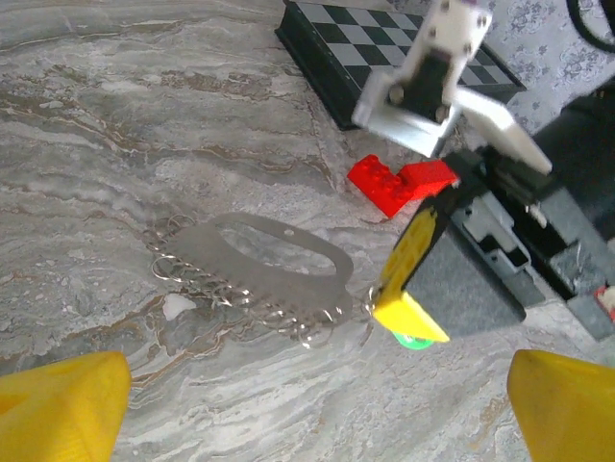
### Quick check: fingertips to the chessboard at (336, 43), along the approach axis, how far? Use centimeters.
43.0 centimeters

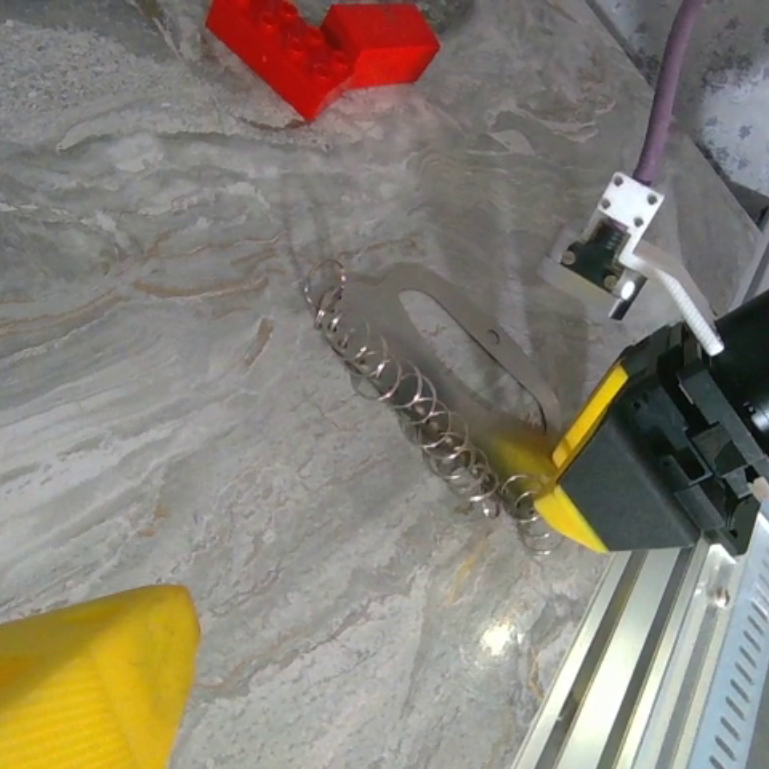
### Quick check: fingertips to the red plastic block at (388, 40), along the approach axis, how far? Use centimeters.
30.3 centimeters

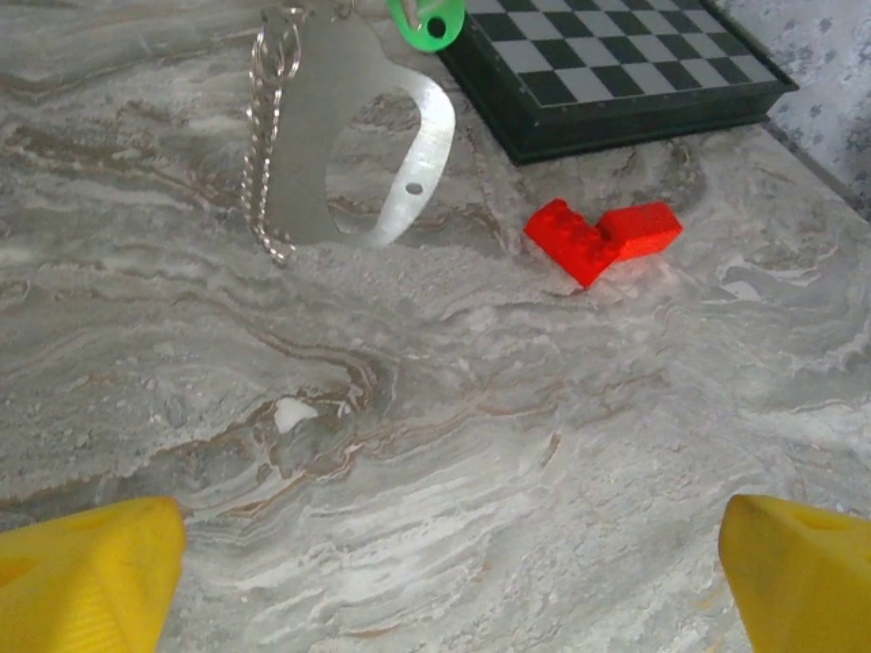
### Quick check: fingertips to the small red block at (643, 230), along the approach axis, how far? Use centimeters.
31.2 centimeters

